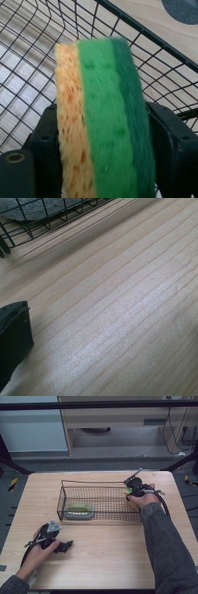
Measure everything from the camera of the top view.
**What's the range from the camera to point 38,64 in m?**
0.170

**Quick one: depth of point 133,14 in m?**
0.194

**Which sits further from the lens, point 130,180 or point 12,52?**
point 12,52

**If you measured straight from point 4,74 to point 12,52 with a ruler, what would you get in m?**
0.018

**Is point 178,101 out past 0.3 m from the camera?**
nope

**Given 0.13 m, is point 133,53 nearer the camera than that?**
nope

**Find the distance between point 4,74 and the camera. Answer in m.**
0.166

